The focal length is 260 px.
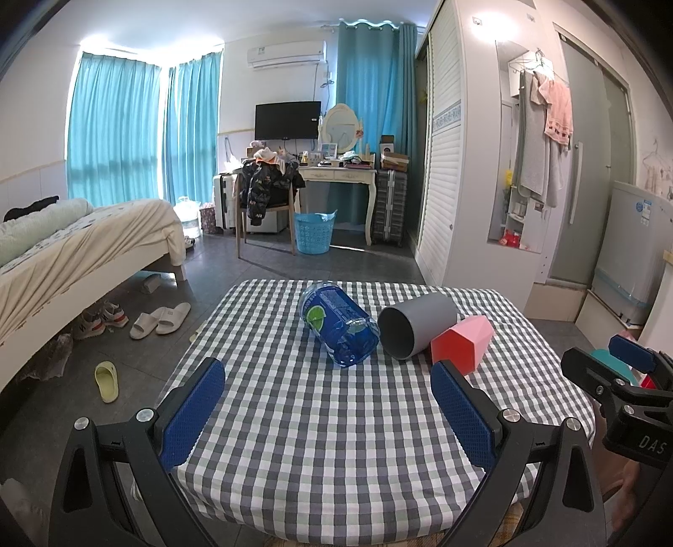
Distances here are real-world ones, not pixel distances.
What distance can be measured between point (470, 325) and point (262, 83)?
3.204 metres

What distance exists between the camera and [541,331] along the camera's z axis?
46.62 inches

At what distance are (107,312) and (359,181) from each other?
86.33 inches

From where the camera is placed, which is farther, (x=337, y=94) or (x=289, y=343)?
(x=337, y=94)

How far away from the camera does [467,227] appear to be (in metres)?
1.126

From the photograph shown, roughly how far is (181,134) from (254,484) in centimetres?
388.2

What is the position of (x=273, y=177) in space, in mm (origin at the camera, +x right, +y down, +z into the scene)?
(-371, -760, 1638)

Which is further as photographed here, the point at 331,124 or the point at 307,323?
the point at 331,124

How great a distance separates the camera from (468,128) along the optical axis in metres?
0.912

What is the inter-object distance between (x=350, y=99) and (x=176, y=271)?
2350 millimetres

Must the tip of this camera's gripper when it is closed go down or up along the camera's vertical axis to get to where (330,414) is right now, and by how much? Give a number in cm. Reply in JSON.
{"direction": "down", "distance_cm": 9.6}

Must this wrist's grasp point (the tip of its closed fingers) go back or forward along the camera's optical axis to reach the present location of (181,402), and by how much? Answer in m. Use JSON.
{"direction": "back", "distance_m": 0.059}

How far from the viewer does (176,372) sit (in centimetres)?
27.7

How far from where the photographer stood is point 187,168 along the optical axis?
9.410ft

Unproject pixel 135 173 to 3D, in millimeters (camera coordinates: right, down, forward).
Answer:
(-2438, -1454, 2372)

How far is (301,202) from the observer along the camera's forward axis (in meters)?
2.687

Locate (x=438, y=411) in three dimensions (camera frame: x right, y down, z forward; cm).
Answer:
(12.4, 13.6, 24.4)

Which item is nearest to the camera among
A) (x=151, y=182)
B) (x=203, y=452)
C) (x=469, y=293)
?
(x=203, y=452)

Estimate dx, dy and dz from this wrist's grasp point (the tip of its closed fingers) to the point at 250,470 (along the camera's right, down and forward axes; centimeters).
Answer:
(-6.7, 12.6, 4.9)

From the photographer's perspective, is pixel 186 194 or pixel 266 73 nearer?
pixel 266 73

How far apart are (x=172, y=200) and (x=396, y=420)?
384.0 centimetres

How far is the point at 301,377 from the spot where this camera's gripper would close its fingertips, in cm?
17.9

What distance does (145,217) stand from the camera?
3.850ft

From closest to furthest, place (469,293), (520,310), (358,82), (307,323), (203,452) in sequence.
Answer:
(203,452), (307,323), (469,293), (520,310), (358,82)

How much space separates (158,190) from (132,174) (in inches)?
21.83

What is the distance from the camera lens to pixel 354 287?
0.496 m

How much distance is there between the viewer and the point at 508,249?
112.0 cm
